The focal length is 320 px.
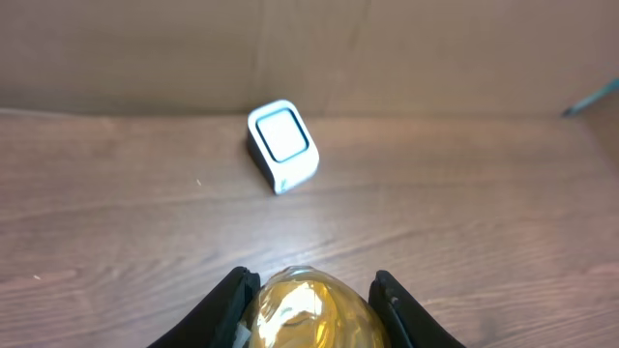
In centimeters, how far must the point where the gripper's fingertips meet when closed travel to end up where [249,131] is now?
41.9

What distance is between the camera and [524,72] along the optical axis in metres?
0.620

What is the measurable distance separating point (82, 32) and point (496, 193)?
76.5 centimetres

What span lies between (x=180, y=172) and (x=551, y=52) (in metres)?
0.702

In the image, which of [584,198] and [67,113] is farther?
[584,198]

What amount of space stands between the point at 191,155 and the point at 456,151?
0.543m

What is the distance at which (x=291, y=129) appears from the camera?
0.511 metres

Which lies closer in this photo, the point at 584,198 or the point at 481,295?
the point at 481,295

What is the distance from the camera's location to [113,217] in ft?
1.525

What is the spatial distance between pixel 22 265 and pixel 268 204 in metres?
0.339

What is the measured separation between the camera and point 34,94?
0.487 metres

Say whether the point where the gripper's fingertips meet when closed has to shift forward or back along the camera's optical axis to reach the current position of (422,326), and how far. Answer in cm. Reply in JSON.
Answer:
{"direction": "back", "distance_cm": 3.4}

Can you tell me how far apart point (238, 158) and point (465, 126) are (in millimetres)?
523

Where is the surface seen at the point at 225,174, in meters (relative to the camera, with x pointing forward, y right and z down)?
(0.536, -0.144, -0.001)

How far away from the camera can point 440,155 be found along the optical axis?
2.189 ft

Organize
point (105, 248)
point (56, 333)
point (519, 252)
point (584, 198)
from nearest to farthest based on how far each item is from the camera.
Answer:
point (56, 333) < point (105, 248) < point (519, 252) < point (584, 198)

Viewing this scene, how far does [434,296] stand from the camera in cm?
52.5

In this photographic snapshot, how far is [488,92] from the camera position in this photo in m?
0.664

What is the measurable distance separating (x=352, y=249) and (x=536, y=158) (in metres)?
0.532

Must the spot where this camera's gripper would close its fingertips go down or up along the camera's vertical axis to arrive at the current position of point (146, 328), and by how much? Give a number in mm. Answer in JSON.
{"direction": "down", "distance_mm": 170}

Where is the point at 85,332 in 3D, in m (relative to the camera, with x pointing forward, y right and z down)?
(0.396, -0.287, 0.201)

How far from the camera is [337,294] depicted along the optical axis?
0.090 meters

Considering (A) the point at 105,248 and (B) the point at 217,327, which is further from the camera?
(A) the point at 105,248

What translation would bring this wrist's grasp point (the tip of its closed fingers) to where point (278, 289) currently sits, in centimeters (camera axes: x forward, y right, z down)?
(-0.5, -0.8, -0.1)

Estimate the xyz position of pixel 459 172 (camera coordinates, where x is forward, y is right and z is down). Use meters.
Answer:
(0.658, 0.314, -0.005)

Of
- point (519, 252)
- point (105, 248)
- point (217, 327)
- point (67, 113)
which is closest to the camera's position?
point (217, 327)

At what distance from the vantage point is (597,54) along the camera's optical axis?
0.604 metres
